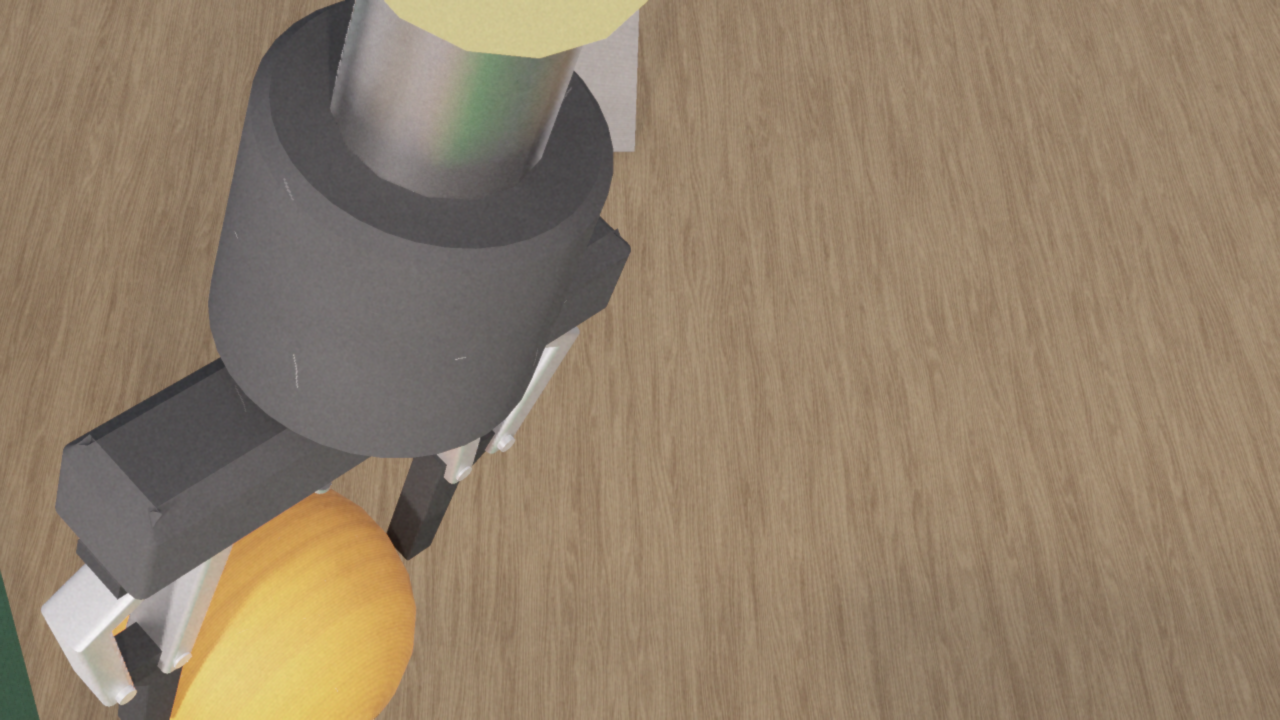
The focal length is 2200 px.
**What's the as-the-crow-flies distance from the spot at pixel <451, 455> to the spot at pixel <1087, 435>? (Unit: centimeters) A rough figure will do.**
179 cm or so.

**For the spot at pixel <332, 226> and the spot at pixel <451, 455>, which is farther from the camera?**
Looks like the spot at pixel <451, 455>.

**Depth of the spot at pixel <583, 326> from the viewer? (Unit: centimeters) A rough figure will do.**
234 cm, roughly.

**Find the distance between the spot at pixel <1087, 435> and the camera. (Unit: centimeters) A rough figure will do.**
Around 224 cm.

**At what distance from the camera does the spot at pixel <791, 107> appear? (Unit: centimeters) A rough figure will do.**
263 cm, roughly.

